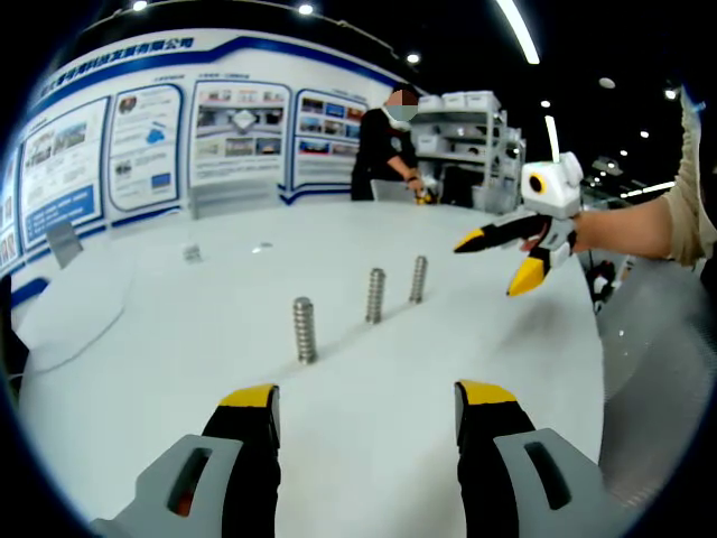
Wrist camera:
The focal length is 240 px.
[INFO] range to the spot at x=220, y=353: 18.1 cm
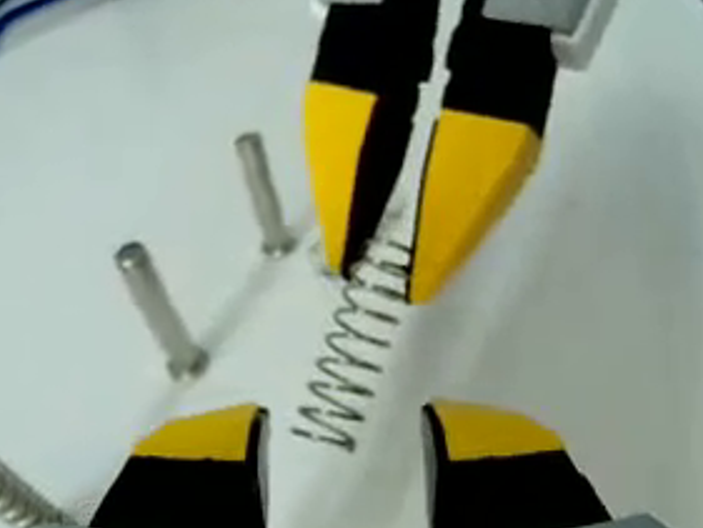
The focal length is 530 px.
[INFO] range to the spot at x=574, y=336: 18.0 cm
